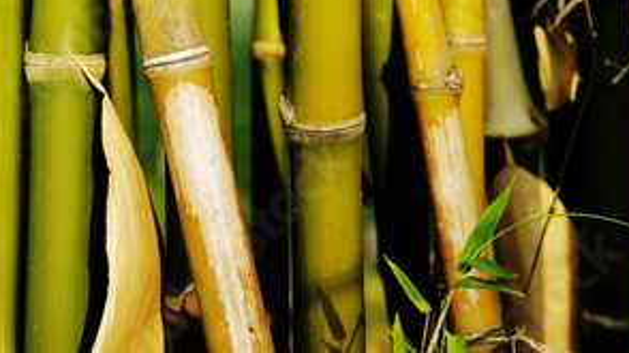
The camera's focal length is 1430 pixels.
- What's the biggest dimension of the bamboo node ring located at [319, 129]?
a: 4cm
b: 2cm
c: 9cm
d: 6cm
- d
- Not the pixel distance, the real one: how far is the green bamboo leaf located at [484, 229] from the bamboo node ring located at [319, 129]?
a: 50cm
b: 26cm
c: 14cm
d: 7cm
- c
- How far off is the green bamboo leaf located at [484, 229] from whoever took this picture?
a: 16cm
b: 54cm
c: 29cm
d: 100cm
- d
